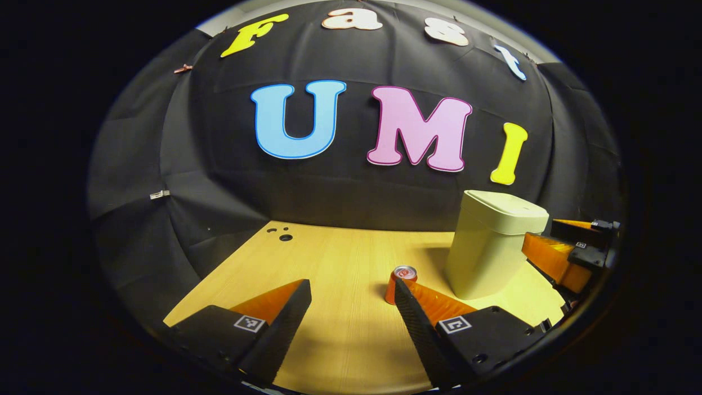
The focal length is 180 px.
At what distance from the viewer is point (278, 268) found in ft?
1.570

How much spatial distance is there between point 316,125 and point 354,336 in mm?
662

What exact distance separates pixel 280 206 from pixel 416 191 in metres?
0.541

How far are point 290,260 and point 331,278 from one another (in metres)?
0.158

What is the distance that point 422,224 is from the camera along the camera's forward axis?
68.1 cm

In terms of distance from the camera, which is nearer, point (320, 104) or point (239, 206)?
point (320, 104)

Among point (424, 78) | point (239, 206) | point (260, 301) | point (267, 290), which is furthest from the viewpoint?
point (239, 206)

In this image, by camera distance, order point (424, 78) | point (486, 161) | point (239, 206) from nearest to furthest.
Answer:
point (424, 78), point (486, 161), point (239, 206)

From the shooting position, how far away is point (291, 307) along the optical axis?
3.82 inches

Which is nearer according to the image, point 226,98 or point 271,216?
point 226,98

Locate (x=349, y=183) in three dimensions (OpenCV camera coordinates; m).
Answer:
(-0.004, -0.055, 0.633)

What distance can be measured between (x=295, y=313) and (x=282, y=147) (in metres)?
0.577

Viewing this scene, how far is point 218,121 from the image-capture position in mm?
508

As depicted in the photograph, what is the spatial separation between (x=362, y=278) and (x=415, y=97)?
664mm

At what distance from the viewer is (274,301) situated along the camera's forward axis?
100 millimetres

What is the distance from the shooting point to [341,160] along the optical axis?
23.29 inches

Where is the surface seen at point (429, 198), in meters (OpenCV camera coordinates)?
(0.293, 0.002, 0.625)

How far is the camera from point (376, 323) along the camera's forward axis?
0.308 m

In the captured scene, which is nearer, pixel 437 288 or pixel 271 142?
pixel 437 288

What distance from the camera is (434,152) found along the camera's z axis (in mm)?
550

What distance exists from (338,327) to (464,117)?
0.787 meters

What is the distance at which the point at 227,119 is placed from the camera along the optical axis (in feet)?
1.666

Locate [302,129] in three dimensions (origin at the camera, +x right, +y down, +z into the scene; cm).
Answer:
(-16.1, -25.4, 54.0)
